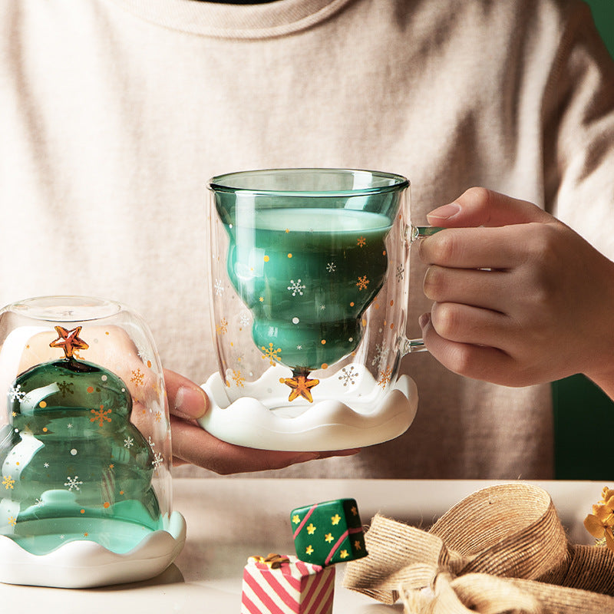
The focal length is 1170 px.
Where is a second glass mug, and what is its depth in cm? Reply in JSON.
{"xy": [309, 307], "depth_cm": 51.8}
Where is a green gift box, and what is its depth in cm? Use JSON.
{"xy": [328, 532], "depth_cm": 43.5}
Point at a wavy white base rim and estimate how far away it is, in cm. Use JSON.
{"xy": [309, 422], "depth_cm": 52.5}
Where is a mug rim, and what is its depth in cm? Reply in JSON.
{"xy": [374, 189], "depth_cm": 51.6}
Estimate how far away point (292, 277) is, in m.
0.514
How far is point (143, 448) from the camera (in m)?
0.506
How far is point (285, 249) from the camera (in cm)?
51.2
